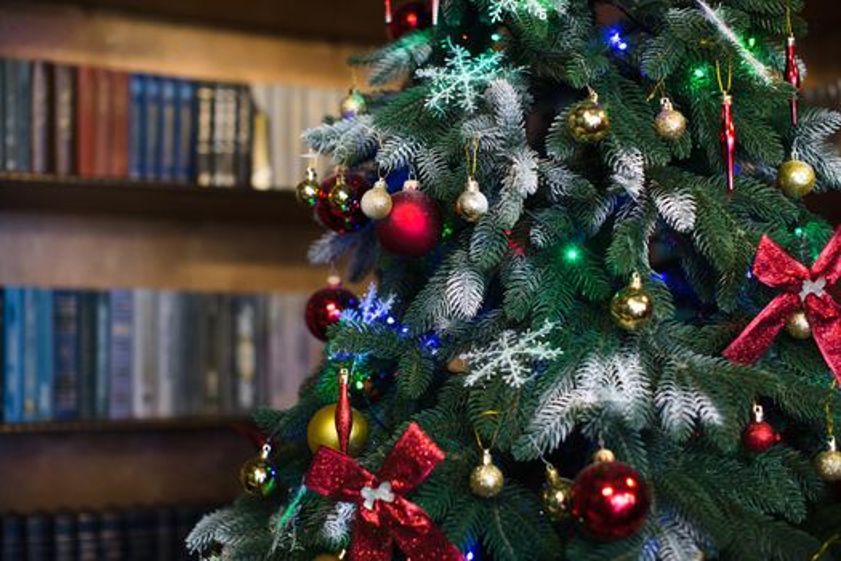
I'd like the real length of the red book at pixel 85,122, please. Use centimetres. A rough figure will do. Spell it out.
=> Eighteen centimetres
I'd like the real length of the book at pixel 66,355, please. Use centimetres. A rough figure will do. Spell it out.
=> Twenty centimetres
I'd like the real length of the gold christmas ball ornament at pixel 330,435, please. Use centimetres. A rough figure will do. Spell it out.
=> Seven centimetres
I'd like the real length of the blue book at pixel 31,355, please. Use centimetres. A rough figure will do. Spell it out.
=> Twenty-one centimetres
Tell me if the red christmas ball ornament at pixel 611,500 would slide into a 3 centimetres opening without touching the sides. Reply YES or NO.
=> NO
How much is the width of the gold christmas ball ornament at pixel 330,435? Use centimetres. A rough figure will do. Spell it out.
=> Five centimetres
